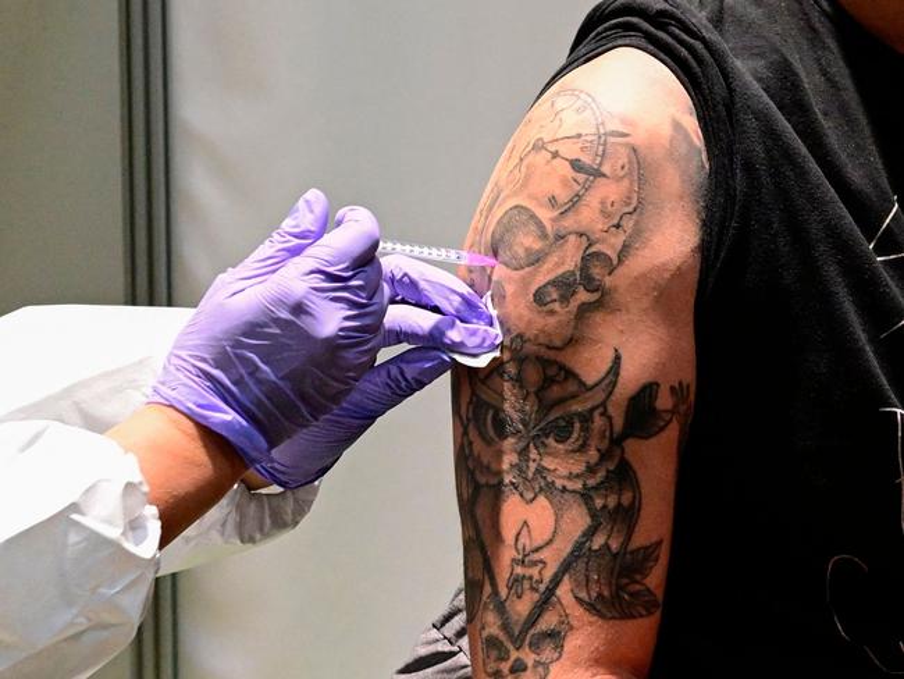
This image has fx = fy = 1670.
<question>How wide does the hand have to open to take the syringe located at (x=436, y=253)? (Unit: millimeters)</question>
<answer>8</answer>
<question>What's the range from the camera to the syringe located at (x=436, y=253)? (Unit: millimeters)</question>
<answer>918</answer>
